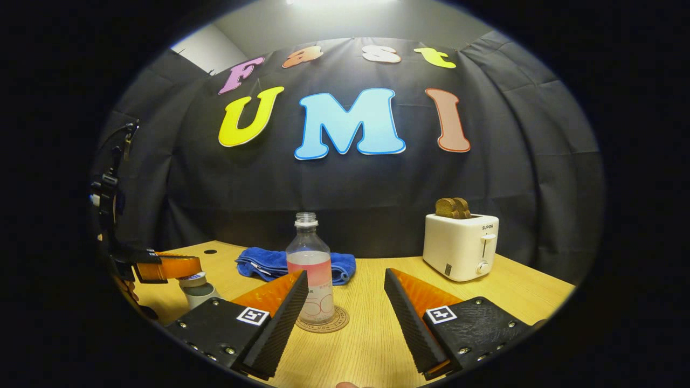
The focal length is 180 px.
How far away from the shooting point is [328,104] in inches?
21.57

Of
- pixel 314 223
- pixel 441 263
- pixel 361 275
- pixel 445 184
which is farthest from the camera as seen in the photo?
pixel 445 184

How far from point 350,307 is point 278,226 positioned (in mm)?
418

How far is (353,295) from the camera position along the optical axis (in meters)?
0.294

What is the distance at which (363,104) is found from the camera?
52.8 cm

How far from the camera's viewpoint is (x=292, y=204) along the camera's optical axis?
0.561 meters

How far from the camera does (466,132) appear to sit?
474 millimetres

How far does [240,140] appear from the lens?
60.4 cm

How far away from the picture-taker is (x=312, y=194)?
0.548 meters

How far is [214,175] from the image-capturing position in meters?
0.634

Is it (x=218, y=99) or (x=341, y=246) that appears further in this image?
(x=218, y=99)

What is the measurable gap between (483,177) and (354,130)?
482mm

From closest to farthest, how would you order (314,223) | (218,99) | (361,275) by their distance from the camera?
(314,223) → (361,275) → (218,99)

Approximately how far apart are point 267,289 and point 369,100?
0.649 m

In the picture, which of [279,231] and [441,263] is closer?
[441,263]

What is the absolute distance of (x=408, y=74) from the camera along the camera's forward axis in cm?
51.3

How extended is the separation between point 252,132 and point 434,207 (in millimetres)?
753

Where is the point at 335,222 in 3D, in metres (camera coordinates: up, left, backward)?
(-0.084, 0.034, -0.536)

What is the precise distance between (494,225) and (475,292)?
0.524 feet

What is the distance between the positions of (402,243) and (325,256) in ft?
1.205

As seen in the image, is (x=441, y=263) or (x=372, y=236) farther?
(x=372, y=236)

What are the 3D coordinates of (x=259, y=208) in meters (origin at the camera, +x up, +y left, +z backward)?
(-0.041, 0.319, -0.587)

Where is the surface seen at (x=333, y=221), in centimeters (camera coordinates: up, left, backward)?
(-8.2, 3.8, -53.6)
